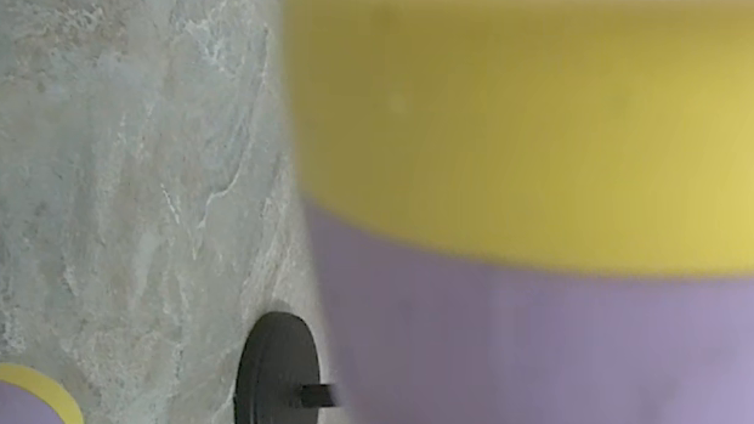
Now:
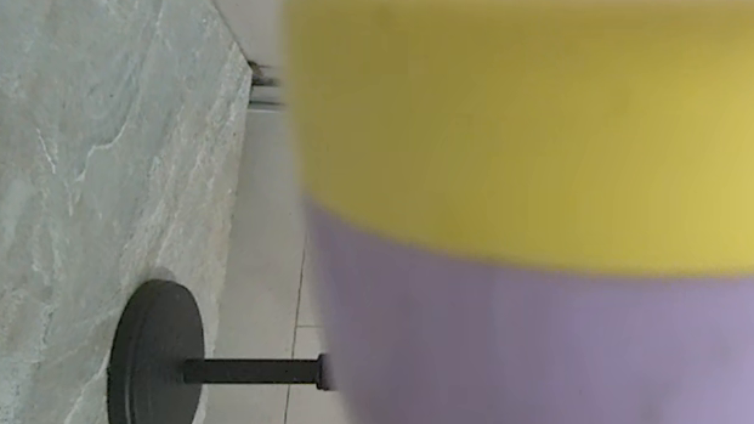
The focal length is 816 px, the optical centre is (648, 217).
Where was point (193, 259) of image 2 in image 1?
[307, 289]
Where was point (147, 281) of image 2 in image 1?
[265, 314]
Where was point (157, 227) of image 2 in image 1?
[272, 263]
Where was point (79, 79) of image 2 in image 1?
[197, 134]
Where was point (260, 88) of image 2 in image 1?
hidden
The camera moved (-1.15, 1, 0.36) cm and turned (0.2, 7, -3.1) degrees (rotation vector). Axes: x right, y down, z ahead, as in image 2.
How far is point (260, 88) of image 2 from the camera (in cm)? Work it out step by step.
Match in image 1: hidden, so can't triangulate
Estimated depth: about 75.2 cm
